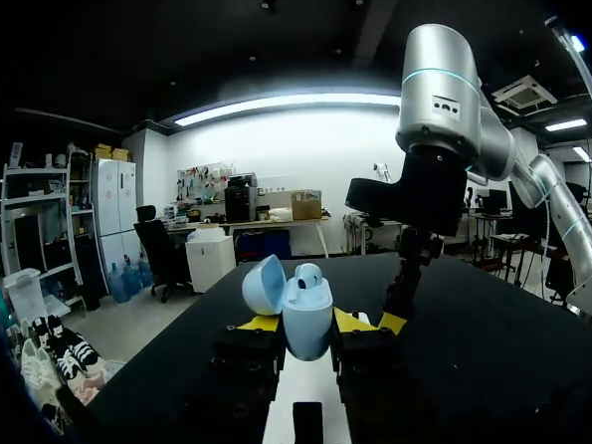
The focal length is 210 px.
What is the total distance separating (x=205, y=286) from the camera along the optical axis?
215.9 cm

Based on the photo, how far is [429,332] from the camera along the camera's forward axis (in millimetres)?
222

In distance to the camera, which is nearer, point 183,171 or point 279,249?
point 279,249

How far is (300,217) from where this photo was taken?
2517 mm

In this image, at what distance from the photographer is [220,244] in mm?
2093

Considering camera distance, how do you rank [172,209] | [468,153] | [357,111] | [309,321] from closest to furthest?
[309,321] → [468,153] → [357,111] → [172,209]

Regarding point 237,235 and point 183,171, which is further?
point 183,171

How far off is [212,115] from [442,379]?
11.725 ft

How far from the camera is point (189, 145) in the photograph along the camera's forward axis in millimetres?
3296

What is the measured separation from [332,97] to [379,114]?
90.6 cm

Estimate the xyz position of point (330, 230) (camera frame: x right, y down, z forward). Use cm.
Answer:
(51.6, 12.5, 309.3)

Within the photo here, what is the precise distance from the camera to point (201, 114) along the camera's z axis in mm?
2720

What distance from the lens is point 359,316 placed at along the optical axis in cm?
28.6

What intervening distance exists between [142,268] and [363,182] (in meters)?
3.151

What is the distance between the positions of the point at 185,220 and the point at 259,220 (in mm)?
1283

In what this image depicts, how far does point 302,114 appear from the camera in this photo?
3048 millimetres

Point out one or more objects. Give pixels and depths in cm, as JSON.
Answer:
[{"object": "open pale-blue plastic earbud case", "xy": [306, 320], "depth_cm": 8.1}]

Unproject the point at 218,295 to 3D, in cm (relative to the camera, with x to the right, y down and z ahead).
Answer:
(-17.5, 16.1, 42.7)
